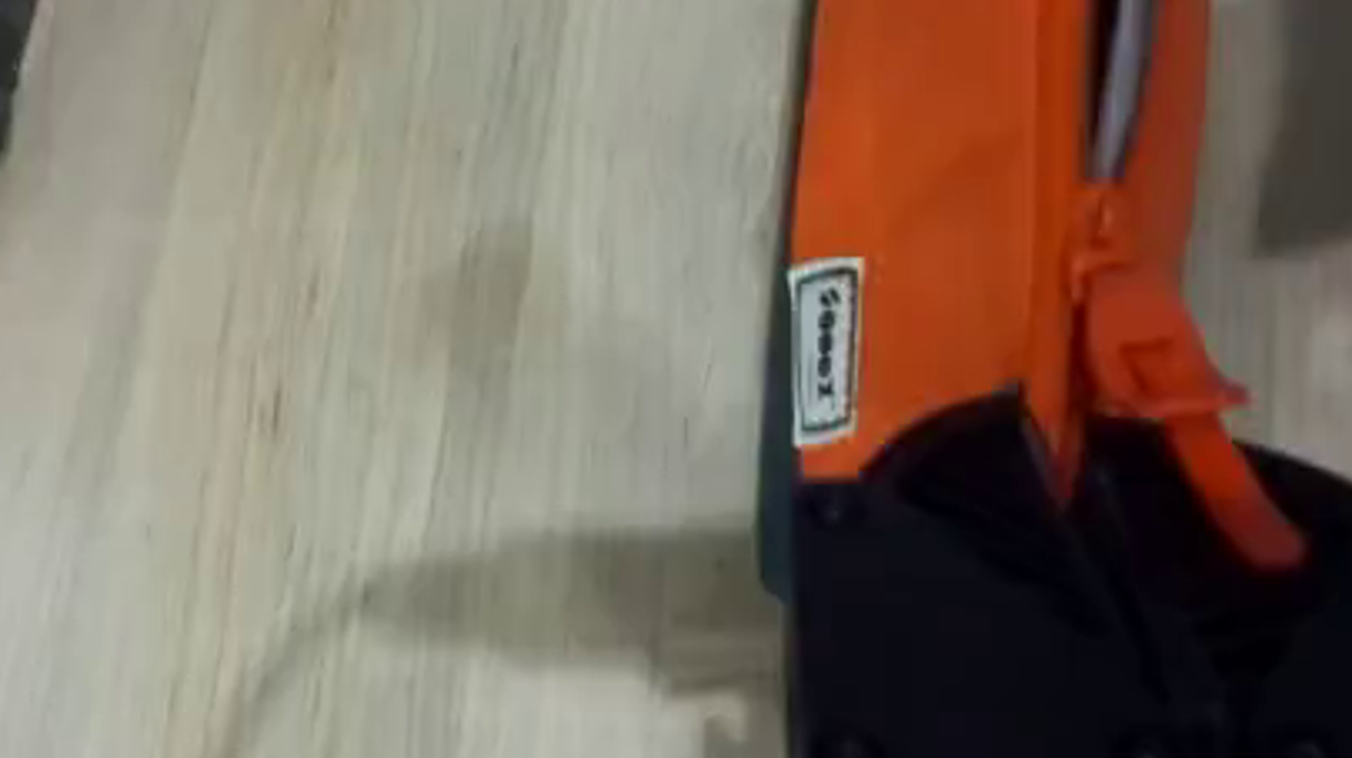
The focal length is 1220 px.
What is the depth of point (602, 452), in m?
0.292
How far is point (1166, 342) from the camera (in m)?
0.180
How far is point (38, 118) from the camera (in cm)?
31.3
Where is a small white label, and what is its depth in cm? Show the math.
Pixel: (826, 282)
Opposite edges: (826, 262), (826, 442)
Span in pixels = 442 - 262 = 180 px
Physical span ~ 3.3 cm
Distance from the camera = focal length * physical span / span in pixels = 1220 * 3.3 / 180 = 22.4 cm
